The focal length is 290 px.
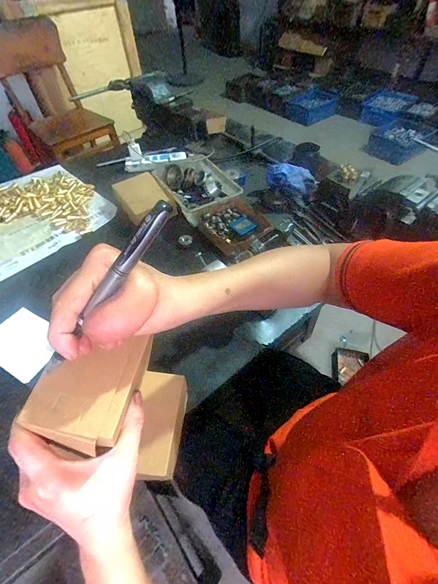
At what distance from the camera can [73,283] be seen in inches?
7.59

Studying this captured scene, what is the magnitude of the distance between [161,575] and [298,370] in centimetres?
45.4

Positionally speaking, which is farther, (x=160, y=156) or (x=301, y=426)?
(x=160, y=156)

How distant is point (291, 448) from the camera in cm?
40.2

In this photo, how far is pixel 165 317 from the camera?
21.9 centimetres

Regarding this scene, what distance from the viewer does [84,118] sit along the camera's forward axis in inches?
64.09

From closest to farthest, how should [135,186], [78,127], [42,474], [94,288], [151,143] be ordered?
[94,288] → [42,474] → [135,186] → [151,143] → [78,127]

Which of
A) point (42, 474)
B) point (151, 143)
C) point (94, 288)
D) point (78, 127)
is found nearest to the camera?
point (94, 288)

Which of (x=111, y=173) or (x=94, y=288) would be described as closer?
(x=94, y=288)

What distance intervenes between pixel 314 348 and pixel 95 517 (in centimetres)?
111.8

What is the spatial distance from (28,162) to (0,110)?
33.0cm

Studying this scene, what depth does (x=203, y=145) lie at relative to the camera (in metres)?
1.072

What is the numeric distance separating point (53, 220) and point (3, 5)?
176.1cm

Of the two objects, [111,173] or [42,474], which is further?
[111,173]

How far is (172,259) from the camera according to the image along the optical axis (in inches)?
29.41

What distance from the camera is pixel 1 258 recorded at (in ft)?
2.470

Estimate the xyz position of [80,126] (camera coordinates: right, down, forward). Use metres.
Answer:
(-0.813, -0.974, 1.671)

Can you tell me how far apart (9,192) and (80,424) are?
989 mm

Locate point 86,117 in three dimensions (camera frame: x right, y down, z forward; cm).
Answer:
(-75.2, -100.1, 162.0)

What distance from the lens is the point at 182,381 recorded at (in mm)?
399

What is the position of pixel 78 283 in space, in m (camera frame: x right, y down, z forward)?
(-0.093, -0.006, 0.193)

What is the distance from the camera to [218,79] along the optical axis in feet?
4.529

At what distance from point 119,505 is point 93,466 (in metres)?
0.044
